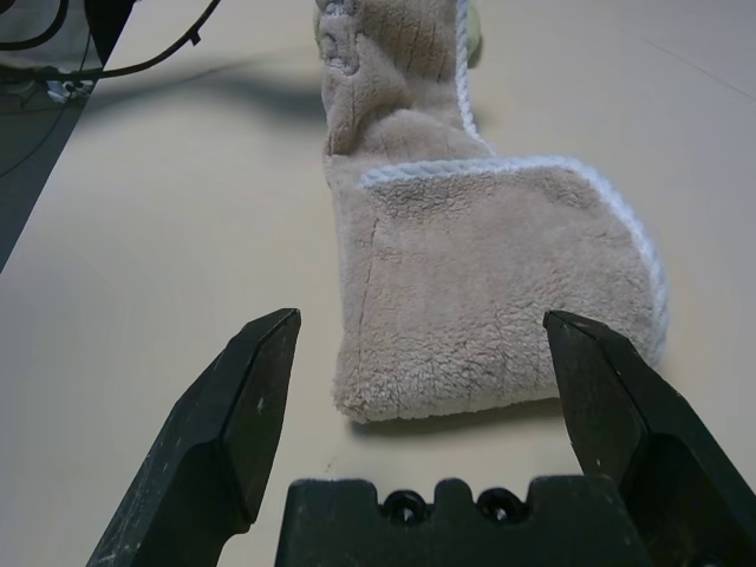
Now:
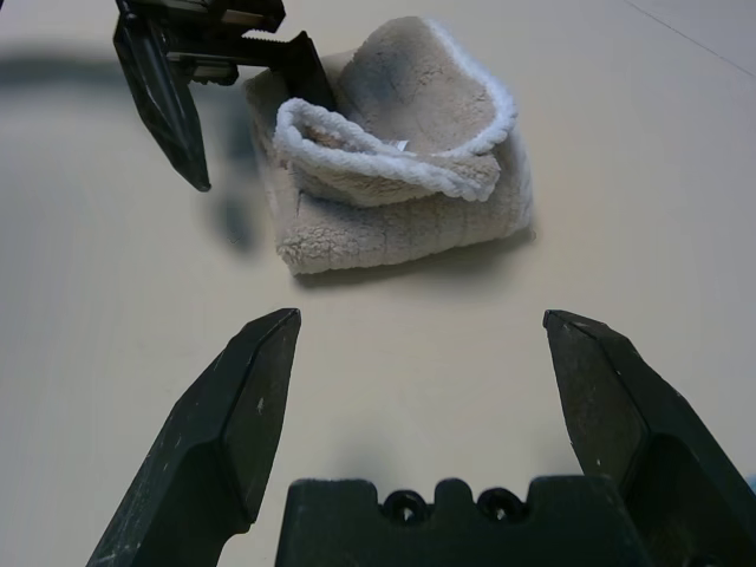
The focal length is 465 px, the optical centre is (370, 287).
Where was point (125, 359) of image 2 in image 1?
hidden
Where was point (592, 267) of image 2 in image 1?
[722, 429]
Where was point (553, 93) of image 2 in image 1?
[654, 196]
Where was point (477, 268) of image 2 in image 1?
hidden
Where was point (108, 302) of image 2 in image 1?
[144, 426]
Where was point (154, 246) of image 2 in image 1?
[203, 357]
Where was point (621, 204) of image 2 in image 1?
[751, 343]
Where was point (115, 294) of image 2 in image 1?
[154, 415]
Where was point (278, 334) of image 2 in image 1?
on the gripper
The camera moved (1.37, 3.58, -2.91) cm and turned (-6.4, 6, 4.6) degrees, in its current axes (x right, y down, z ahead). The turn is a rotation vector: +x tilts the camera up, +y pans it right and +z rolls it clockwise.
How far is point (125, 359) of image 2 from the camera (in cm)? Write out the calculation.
Match in image 1: hidden, so can't triangulate
Estimated depth ≈ 19.2 cm
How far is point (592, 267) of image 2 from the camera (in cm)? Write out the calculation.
Match in image 1: (722, 429)
Lens distortion: small
Corrected for the turn = (722, 429) rotated by (6.4, -6, -4.6) degrees = (651, 342)
Parallax in y = 342 - 267 = 75 px
Pixels from centre = 342 - 287 = 55 px
Depth = (focal length · move down - pixels from centre · move ahead) / parallax = (465 · 3.58 - 55 · (-2.91)) / 75 = (1664.7 - (-160.05)) / 75 = 1824.75 / 75 = 24.3 cm
